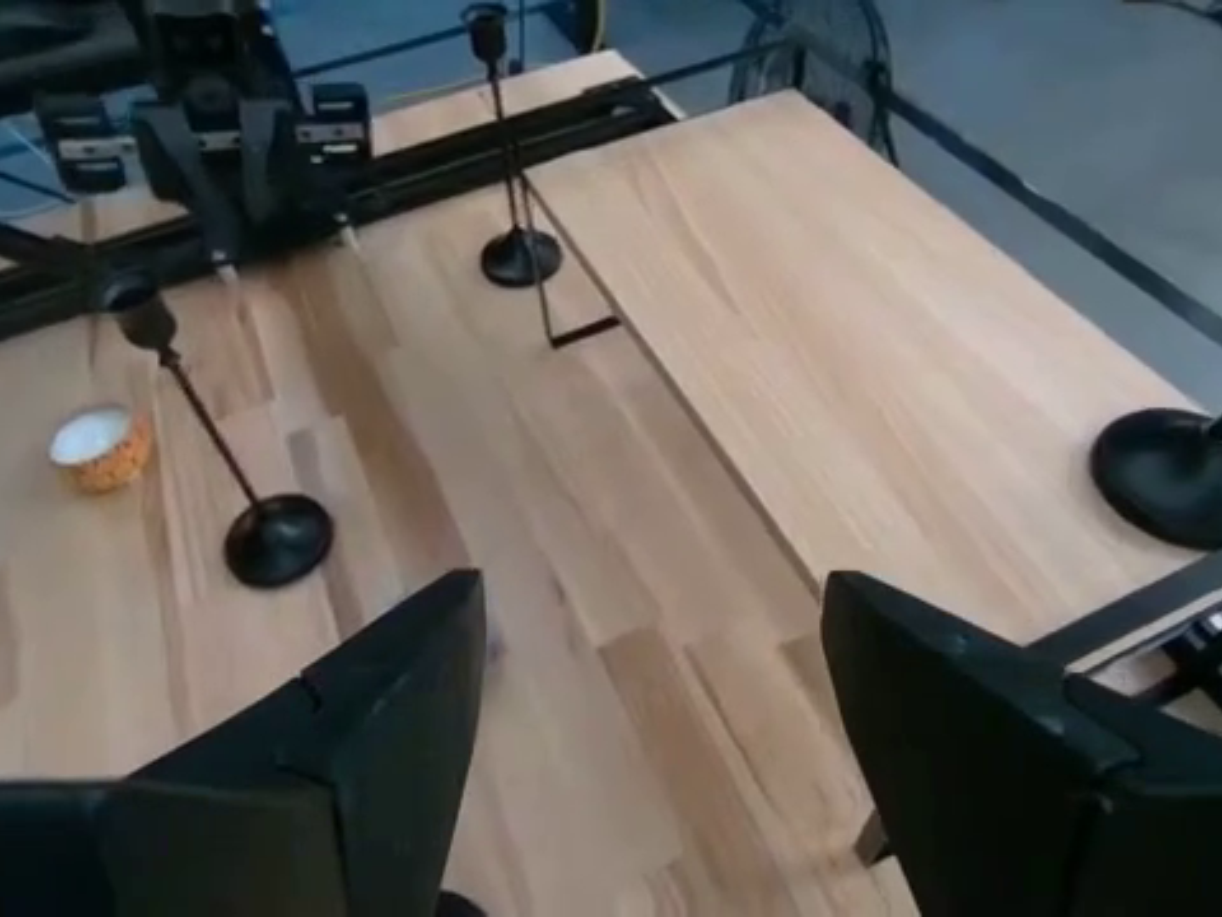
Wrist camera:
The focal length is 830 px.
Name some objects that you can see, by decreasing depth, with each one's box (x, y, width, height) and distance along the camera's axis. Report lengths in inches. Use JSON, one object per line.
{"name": "black microphone stand", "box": [463, 3, 100, 285], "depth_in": 27.5}
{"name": "orange bowl", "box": [48, 405, 105, 89], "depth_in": 21.9}
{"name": "black microphone stand", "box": [99, 273, 235, 315], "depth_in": 20.5}

